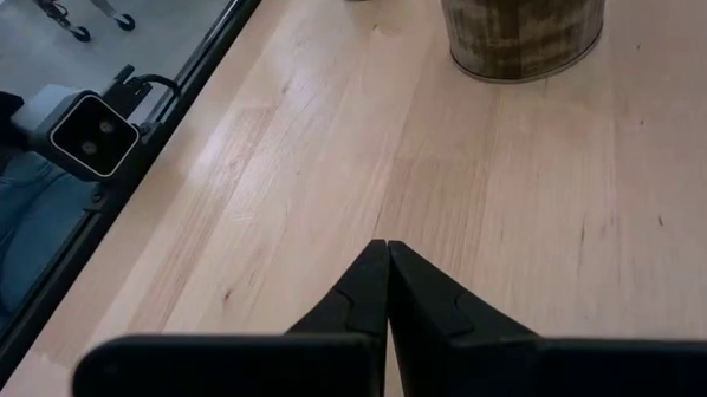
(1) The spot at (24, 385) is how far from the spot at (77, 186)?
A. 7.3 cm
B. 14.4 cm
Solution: B
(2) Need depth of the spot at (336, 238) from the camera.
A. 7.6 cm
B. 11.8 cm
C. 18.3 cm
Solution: C
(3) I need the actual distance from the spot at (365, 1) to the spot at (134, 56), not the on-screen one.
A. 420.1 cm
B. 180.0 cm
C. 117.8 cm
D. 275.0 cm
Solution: D
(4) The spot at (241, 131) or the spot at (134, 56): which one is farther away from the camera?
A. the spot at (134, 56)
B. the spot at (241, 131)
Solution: A
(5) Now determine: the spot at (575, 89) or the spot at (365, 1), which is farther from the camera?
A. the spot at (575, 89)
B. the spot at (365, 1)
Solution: B
